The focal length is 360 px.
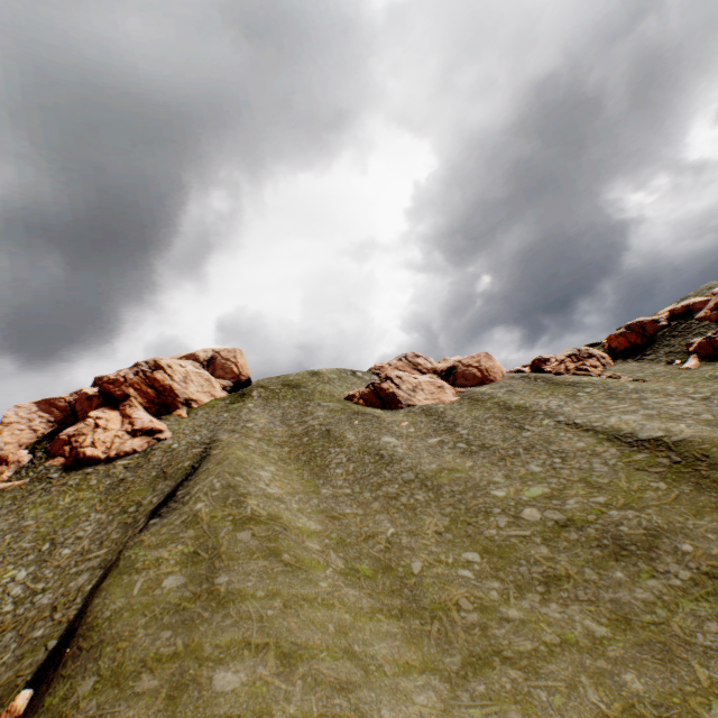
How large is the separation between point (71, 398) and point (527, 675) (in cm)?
7020

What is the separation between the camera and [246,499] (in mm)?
26844

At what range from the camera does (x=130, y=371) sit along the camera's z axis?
5941cm

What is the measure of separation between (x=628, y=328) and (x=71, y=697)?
75.8 meters

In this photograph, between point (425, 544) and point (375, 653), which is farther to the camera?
point (425, 544)

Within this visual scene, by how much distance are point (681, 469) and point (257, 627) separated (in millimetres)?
28017

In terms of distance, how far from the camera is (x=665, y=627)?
15.5 m

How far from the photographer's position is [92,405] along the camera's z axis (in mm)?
56125

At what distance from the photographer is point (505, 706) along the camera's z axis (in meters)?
13.5

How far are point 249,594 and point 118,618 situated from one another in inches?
242

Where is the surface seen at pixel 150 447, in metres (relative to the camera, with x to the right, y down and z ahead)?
(-29.15, 12.33, 50.28)

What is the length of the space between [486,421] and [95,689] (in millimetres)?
37236

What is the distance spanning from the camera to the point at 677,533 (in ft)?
64.9

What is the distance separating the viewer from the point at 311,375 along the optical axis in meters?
74.4

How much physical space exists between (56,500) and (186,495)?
23489mm

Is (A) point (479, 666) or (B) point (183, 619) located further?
(B) point (183, 619)

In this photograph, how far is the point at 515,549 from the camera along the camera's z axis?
2191 cm

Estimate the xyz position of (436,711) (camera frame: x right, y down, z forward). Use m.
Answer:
(2.88, 13.01, 13.24)

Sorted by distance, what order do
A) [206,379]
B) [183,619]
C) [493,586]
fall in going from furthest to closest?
[206,379], [493,586], [183,619]

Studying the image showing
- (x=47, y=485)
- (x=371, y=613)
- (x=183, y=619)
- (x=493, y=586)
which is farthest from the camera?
(x=47, y=485)

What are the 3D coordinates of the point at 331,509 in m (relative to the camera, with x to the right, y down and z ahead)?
(-2.17, 11.94, 28.41)

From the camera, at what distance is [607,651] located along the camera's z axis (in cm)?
1509

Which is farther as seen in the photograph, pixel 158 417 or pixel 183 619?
pixel 158 417
